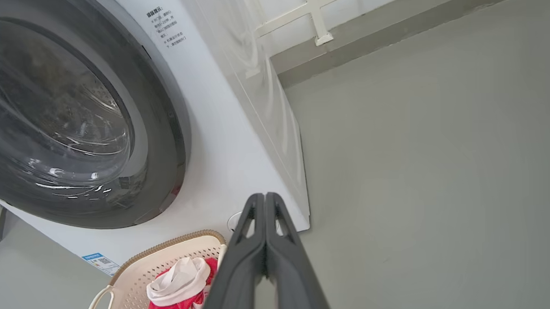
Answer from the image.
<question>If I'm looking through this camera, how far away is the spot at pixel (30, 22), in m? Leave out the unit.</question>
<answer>0.311</answer>
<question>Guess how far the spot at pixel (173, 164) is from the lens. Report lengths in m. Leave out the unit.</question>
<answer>0.429</answer>
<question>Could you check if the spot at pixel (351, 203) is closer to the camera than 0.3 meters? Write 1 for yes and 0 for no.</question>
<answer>0</answer>
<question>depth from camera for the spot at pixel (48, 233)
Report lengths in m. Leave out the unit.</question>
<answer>0.606</answer>
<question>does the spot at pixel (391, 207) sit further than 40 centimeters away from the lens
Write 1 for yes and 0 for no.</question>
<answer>1</answer>
